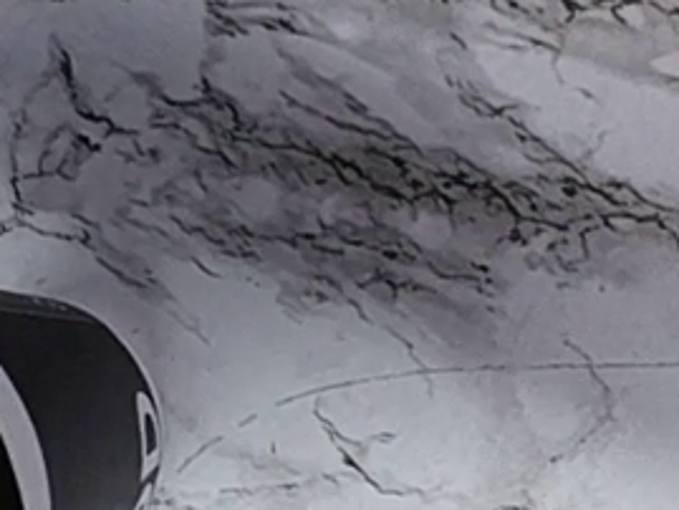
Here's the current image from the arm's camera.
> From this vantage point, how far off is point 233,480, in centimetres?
Close to 20.5 cm.
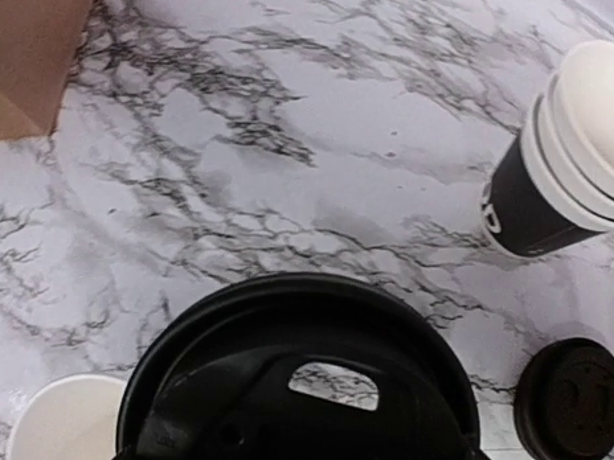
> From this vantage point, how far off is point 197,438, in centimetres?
Close to 8.0 cm.
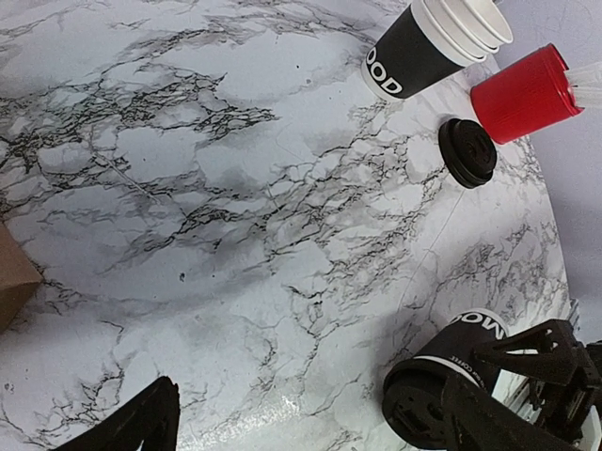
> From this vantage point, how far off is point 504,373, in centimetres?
Close to 33.3 cm.
